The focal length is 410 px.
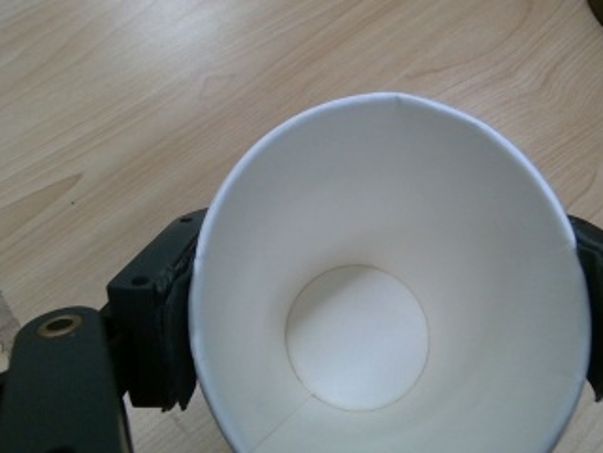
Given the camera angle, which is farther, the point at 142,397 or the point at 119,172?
the point at 119,172

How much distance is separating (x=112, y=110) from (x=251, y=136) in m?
0.07

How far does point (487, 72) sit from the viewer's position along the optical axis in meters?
0.20

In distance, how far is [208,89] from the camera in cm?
20.1

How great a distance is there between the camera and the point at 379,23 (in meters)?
0.22

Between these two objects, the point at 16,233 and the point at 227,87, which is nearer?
the point at 16,233

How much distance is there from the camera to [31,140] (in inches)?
7.54

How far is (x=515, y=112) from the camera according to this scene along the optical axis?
0.20 meters

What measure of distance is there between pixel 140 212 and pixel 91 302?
4.0cm

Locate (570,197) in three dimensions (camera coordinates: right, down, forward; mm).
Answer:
(122, -13, 176)

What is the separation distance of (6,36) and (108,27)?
48mm

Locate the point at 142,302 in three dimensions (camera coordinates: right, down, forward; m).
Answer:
(-0.025, 0.012, 0.067)

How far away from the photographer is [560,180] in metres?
0.18

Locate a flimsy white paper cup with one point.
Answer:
[387,274]

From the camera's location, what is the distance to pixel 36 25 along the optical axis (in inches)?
8.60

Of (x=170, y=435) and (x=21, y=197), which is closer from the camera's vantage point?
(x=170, y=435)

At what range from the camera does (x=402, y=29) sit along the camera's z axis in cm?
21.6
